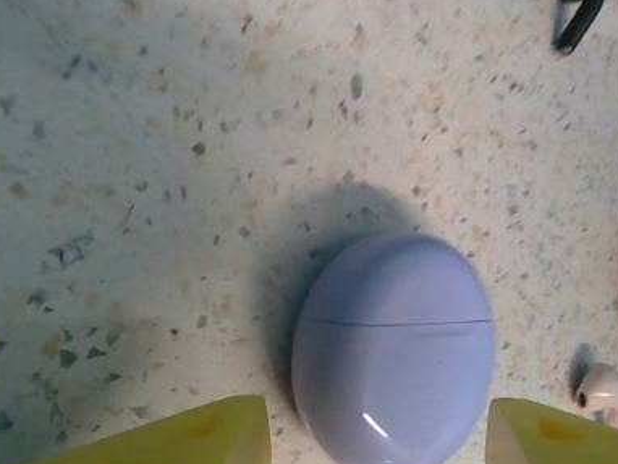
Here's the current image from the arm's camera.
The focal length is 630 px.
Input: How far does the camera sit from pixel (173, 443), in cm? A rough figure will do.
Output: 8 cm
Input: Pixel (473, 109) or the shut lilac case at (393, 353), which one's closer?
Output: The shut lilac case at (393, 353)
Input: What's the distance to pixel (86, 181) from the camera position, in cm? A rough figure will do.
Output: 10 cm
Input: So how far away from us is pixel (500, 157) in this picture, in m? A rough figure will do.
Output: 0.17 m
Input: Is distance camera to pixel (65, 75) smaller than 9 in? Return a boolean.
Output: True
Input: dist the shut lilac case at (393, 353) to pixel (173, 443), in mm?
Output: 49 mm
